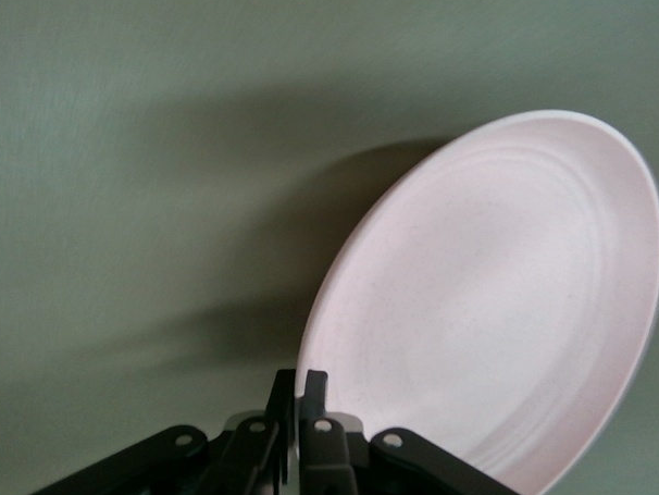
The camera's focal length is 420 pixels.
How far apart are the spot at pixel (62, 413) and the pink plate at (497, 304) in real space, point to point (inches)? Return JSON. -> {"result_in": 8.0}
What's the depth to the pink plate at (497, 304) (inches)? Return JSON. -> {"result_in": 8.1}
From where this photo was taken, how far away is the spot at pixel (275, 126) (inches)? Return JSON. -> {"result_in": 6.6}
